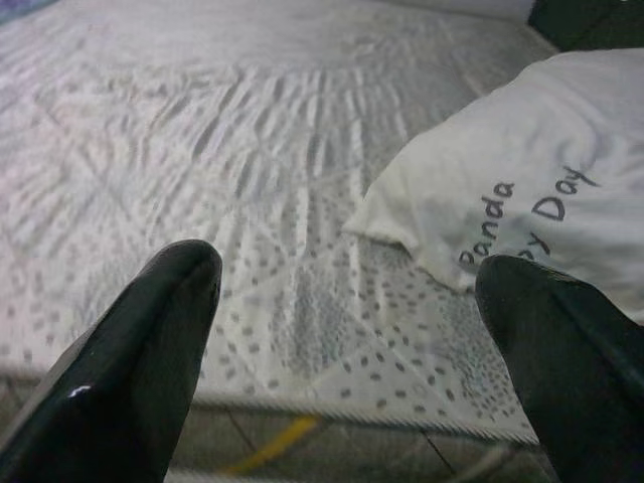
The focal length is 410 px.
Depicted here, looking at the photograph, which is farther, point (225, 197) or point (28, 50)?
point (28, 50)

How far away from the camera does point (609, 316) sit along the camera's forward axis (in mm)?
68

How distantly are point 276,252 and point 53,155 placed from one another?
28.7 centimetres

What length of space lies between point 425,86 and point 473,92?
0.320 ft

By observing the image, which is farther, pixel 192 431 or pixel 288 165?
pixel 288 165

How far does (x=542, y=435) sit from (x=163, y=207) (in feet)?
1.317

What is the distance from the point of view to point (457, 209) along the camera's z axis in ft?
1.177

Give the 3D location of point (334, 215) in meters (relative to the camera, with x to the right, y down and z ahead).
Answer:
(0.009, -0.027, 0.444)

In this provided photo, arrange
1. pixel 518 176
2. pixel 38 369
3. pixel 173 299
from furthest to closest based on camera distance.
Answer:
1. pixel 518 176
2. pixel 38 369
3. pixel 173 299

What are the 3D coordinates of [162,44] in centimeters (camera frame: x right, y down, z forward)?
(-29.9, -35.8, 74.2)

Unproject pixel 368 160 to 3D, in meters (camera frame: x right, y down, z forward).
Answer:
(0.057, -0.106, 0.539)

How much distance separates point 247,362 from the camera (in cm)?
30.2

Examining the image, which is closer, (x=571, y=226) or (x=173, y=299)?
(x=173, y=299)

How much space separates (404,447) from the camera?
287 millimetres

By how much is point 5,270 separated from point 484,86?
0.822 m

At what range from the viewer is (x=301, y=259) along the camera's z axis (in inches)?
15.30

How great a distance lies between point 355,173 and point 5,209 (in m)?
0.368

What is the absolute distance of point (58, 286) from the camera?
328mm

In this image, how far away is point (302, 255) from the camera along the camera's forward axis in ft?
1.287

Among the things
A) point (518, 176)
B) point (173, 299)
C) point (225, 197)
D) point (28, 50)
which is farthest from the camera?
point (28, 50)

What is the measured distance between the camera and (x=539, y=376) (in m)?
0.078

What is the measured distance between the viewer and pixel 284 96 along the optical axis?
0.648 meters

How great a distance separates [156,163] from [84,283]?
183 millimetres
